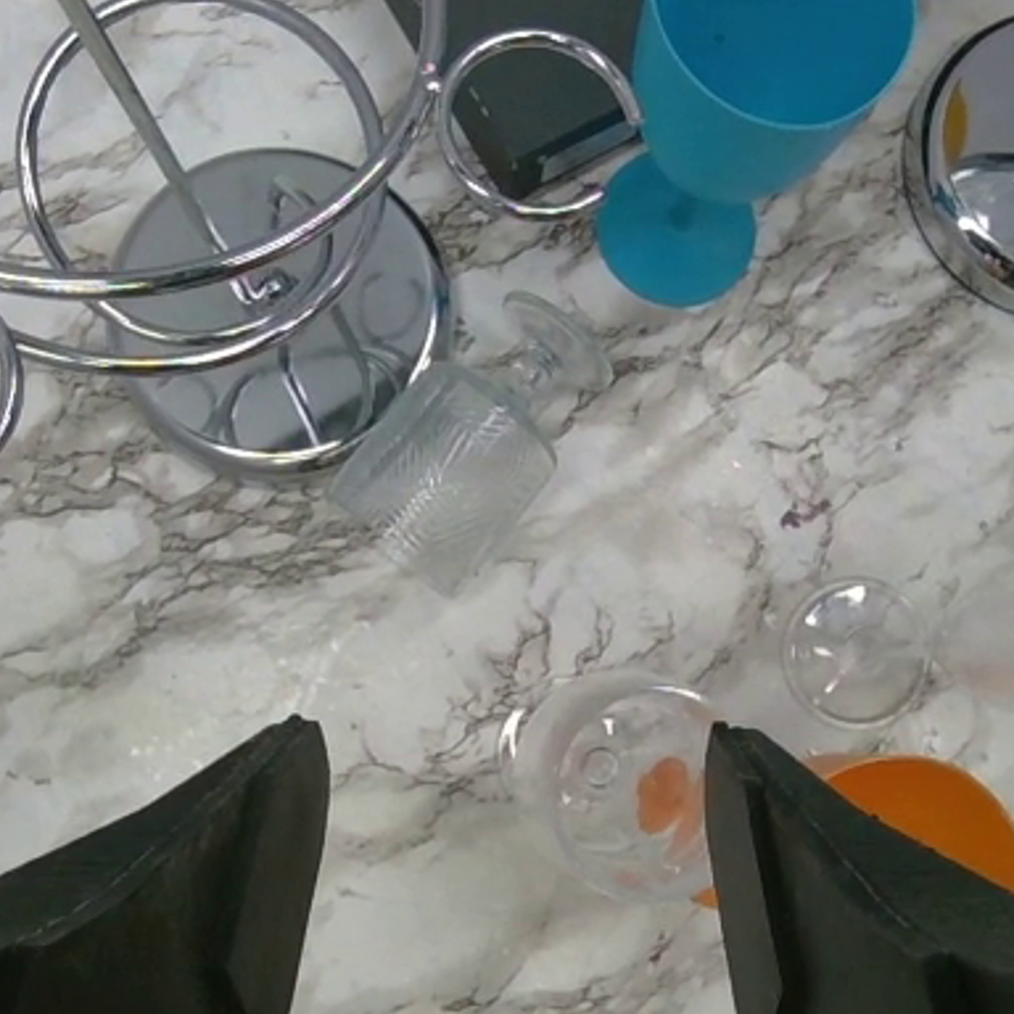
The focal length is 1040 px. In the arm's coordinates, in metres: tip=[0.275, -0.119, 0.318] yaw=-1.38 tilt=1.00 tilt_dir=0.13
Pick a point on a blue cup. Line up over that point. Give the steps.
Blue cup: pixel (759, 64)
Spot straight below the gripper: (475, 744)
Gap right in the picture ≈ 0.100 m
Gap up in the picture ≈ 0.252 m
Picture right, in the arm's axes = (cos(yaw), sin(yaw)) = (cos(-1.38), sin(-1.38)) = (0.190, -0.982)
Picture up, in the arm's axes = (-sin(yaw), cos(yaw)) = (0.982, 0.190)
Move = gap right × picture right + gap up × picture up = 0.100 × (0.190, -0.982) + 0.252 × (0.982, 0.190) = (0.266, -0.050) m
Goal = tip + move = (0.275, -0.119) + (0.266, -0.050) = (0.541, -0.169) m
Distance to move = √(0.266² + (-0.050)²) = 0.271 m
Lined up before moving (within 0.02 m)? 0.271 ≥ 0.02, so no
